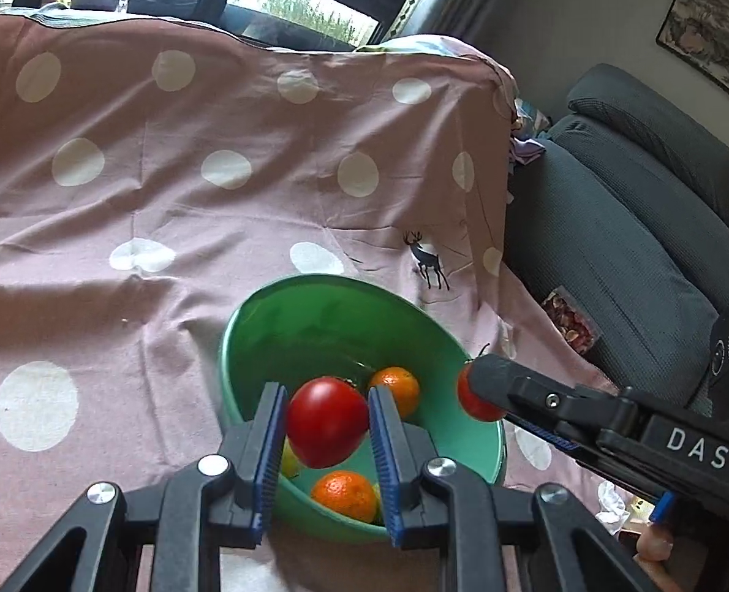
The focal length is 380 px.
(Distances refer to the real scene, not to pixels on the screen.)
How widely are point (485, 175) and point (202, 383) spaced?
1.923 ft

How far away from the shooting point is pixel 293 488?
15.2 cm

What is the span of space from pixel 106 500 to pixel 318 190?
1.655ft

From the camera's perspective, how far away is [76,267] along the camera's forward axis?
0.821 feet

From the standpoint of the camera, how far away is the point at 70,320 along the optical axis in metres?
0.216

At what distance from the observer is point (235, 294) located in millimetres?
329

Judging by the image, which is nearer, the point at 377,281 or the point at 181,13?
the point at 377,281

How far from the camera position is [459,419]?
11.42 inches

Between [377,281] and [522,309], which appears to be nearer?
[377,281]

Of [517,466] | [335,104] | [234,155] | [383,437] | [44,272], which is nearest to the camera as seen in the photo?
[383,437]

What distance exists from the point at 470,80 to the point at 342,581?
2.378ft

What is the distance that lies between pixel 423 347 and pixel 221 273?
8.01 inches

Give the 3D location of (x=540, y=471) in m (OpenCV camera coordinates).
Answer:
(0.203, 0.196, 0.361)

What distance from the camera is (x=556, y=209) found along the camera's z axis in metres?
0.709

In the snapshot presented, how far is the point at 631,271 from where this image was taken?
61.8cm

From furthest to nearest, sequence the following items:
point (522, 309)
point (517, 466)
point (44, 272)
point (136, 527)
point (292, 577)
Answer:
point (522, 309) > point (517, 466) > point (44, 272) > point (292, 577) > point (136, 527)

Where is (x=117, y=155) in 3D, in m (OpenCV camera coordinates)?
(-0.291, -0.171, 0.356)

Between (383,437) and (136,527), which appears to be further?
(383,437)

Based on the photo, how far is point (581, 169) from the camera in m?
0.758

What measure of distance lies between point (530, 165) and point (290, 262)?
647 millimetres

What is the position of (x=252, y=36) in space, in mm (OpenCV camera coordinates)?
(-361, -894, 1024)

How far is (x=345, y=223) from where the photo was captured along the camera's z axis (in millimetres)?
526

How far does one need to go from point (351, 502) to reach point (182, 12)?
1.266m
